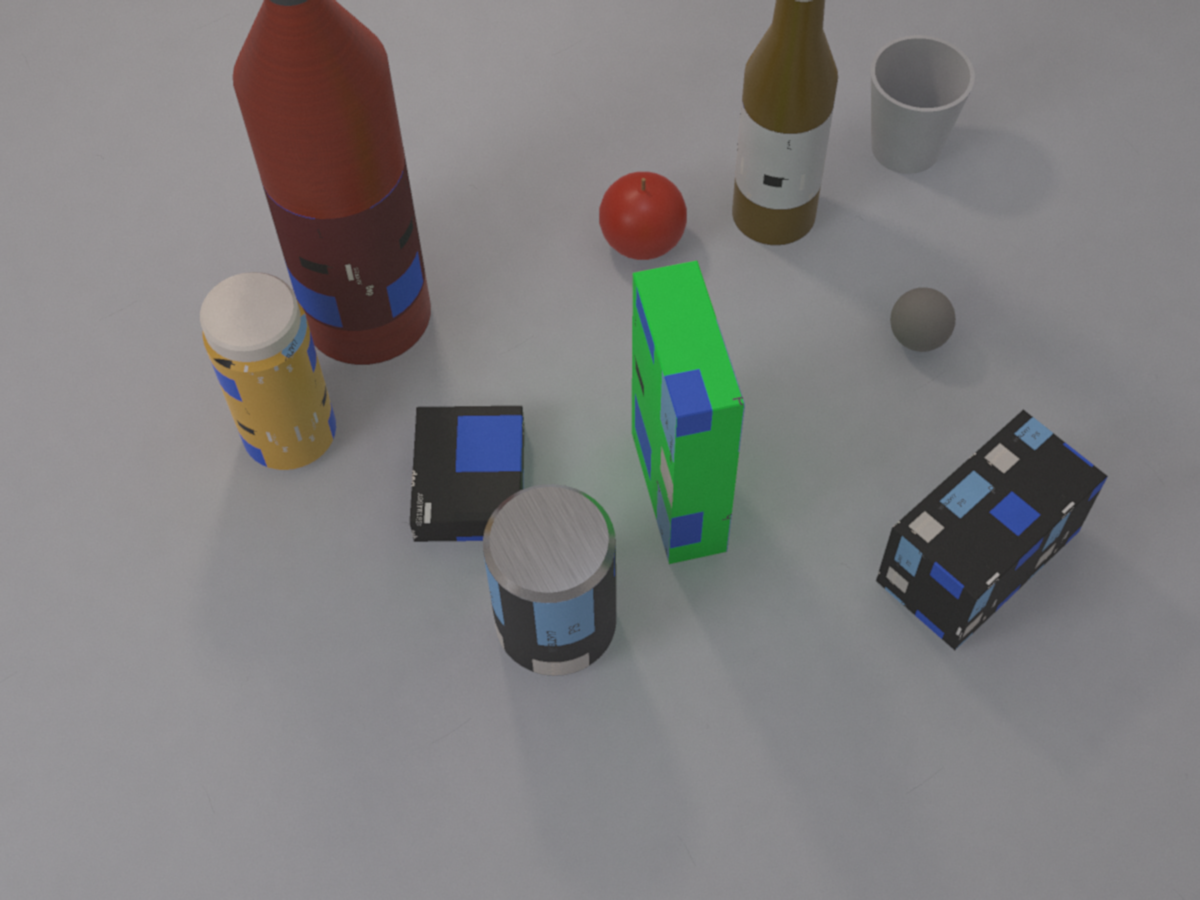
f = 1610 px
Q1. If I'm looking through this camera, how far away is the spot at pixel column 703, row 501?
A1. 37.0 inches.

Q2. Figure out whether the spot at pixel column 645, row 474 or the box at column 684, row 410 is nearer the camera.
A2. The box at column 684, row 410.

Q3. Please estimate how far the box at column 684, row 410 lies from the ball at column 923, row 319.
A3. 10.3 inches.

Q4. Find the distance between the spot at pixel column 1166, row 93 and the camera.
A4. 47.2 inches.

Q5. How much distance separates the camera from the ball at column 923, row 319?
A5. 41.3 inches.

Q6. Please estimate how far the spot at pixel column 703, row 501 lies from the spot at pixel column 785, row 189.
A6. 10.0 inches.

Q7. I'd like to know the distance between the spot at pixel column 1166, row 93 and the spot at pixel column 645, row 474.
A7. 20.3 inches.

